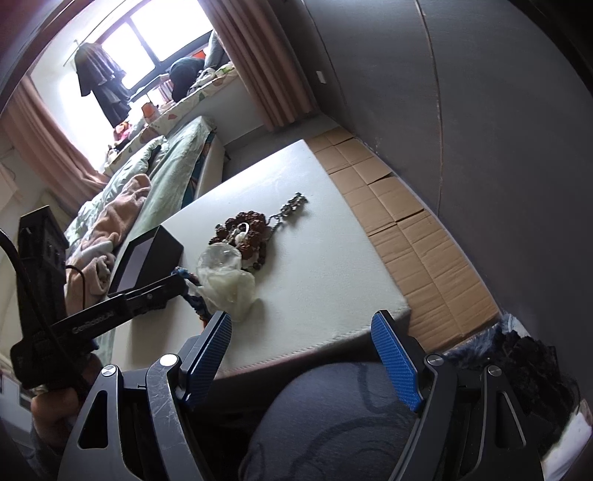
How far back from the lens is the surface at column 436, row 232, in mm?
The camera is 654 millimeters from the surface at column 436, row 232.
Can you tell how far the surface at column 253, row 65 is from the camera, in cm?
Roughly 112.4 centimeters from the viewpoint.
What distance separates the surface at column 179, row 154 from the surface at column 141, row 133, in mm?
Roughly 1087 millimeters.
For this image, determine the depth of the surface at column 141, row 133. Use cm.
The surface at column 141, row 133 sits about 136.1 centimeters away.
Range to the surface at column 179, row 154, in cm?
I'd estimate 85.8 centimeters.
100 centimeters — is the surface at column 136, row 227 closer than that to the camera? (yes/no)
yes
